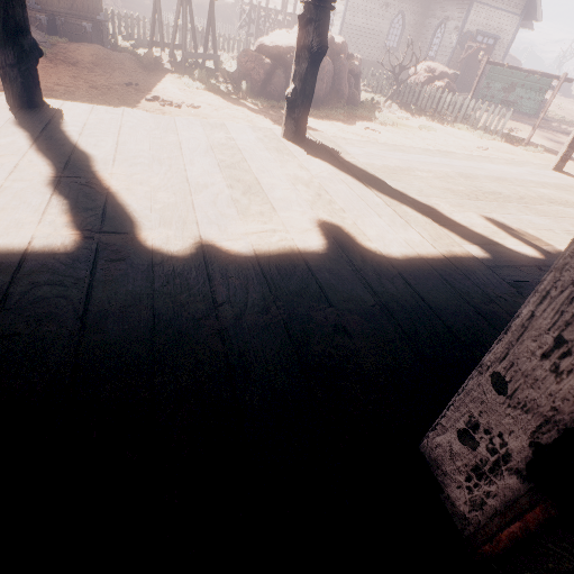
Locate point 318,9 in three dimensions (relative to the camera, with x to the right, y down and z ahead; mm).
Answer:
(277, -2446, 3220)

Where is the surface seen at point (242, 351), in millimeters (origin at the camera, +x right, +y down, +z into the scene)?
(-166, 237, 1327)

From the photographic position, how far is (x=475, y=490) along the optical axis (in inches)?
35.9

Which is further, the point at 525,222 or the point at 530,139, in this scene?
the point at 530,139

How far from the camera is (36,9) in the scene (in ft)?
35.2

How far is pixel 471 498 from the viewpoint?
927 mm

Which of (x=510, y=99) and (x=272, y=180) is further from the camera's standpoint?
(x=510, y=99)

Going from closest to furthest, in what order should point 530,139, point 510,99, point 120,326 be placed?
point 120,326
point 510,99
point 530,139

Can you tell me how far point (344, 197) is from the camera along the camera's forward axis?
9.25 ft

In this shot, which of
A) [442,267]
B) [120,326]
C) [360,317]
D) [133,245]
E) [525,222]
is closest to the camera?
[120,326]

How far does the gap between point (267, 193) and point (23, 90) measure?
232 cm

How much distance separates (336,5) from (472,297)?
2896cm

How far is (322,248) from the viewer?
2053 millimetres

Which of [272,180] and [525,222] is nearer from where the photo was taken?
[272,180]

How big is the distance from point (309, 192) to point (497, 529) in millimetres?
2335

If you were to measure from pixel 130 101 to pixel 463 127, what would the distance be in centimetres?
1183

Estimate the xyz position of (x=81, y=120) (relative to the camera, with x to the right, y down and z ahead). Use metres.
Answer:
(-1.75, -1.41, 3.09)

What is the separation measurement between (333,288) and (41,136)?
245 centimetres

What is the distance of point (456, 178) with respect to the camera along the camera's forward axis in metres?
3.98

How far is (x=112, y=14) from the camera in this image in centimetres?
1551

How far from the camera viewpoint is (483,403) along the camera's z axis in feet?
2.91

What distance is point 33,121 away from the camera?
2843 mm

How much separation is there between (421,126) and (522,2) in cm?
1836
